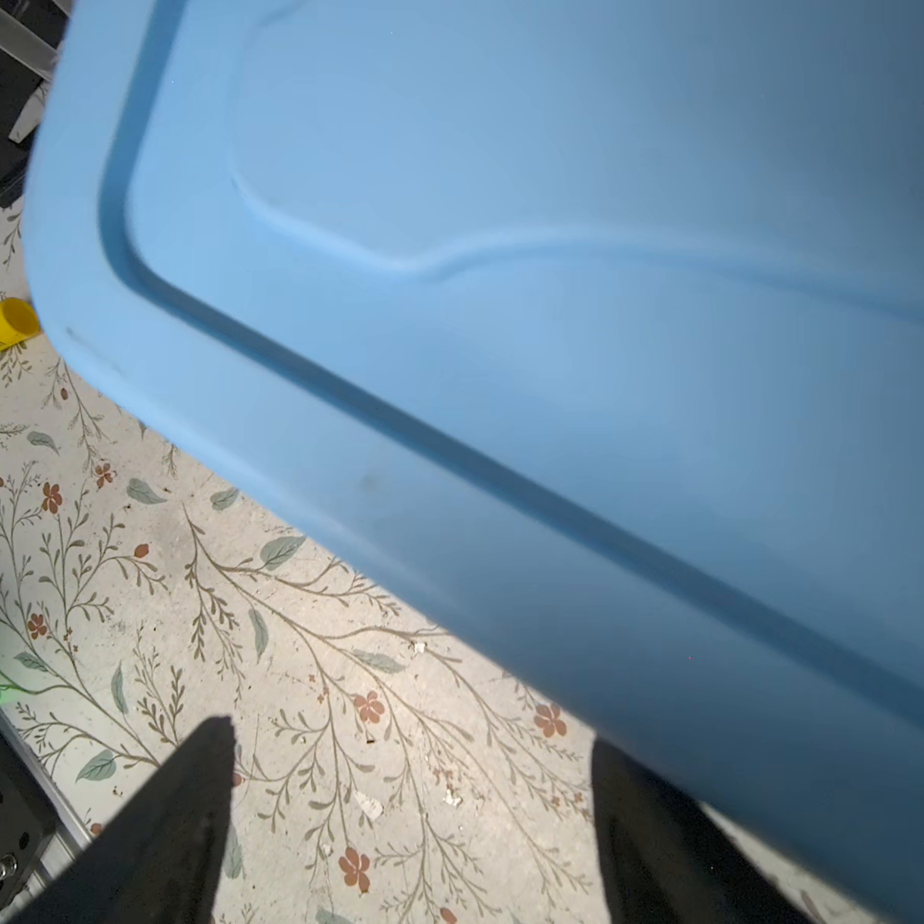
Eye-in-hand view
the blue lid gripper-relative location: left 0.3 cm, up 8.5 cm and forward 1.4 cm
